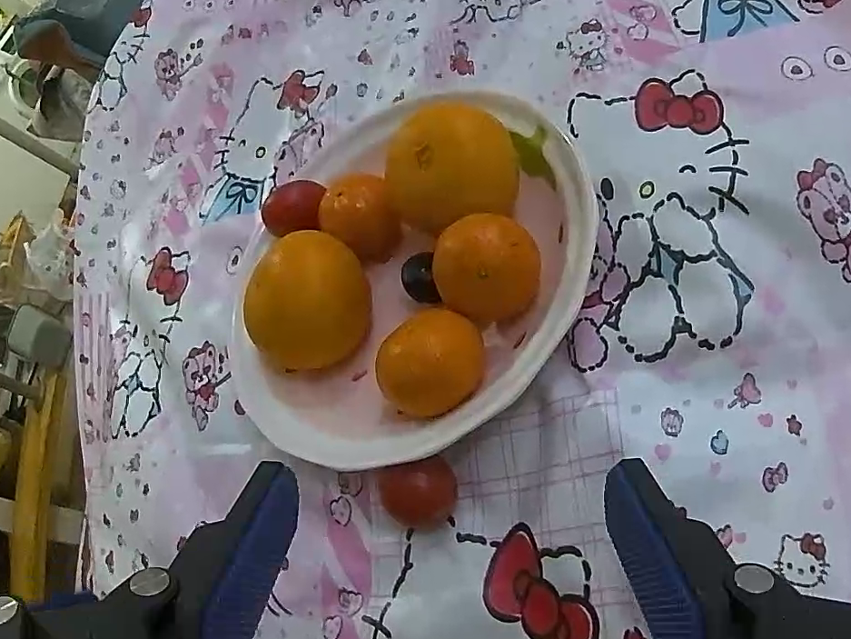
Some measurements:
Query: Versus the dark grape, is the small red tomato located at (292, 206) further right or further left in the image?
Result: Left
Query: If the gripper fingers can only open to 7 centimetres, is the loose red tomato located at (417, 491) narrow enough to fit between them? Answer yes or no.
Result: Yes
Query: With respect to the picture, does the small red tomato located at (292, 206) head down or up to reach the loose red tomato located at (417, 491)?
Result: Down
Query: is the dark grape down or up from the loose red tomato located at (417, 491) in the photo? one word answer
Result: Up
